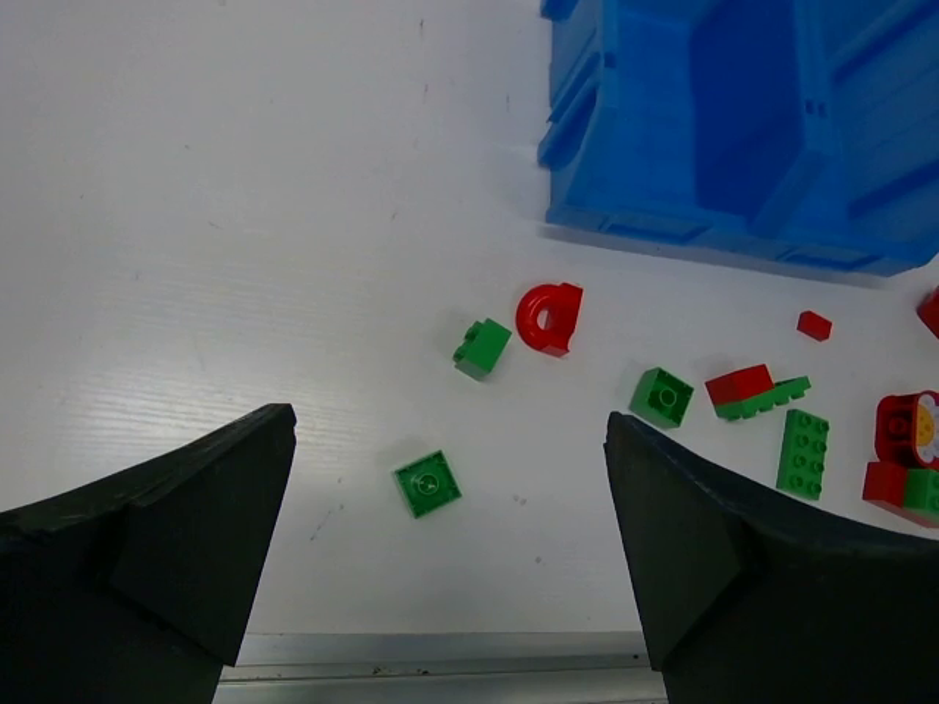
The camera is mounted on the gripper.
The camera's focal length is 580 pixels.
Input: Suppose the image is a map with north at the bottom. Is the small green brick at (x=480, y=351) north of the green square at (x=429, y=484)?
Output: no
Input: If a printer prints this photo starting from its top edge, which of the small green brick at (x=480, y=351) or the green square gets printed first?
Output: the small green brick
